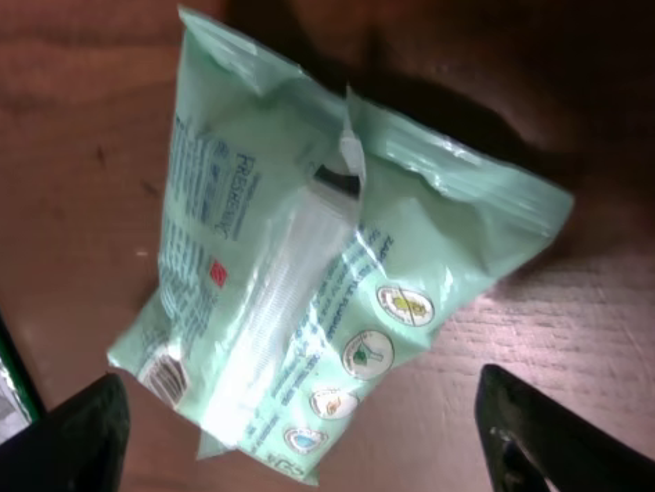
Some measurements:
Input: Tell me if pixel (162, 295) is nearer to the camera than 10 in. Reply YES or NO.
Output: YES
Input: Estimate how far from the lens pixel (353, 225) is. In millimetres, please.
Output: 83 mm
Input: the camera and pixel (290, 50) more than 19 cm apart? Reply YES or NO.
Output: NO
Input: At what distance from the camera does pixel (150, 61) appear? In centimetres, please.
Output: 11.1 cm
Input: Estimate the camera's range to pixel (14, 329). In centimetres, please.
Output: 21.1 cm
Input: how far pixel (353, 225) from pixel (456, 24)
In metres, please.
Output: 0.042 m
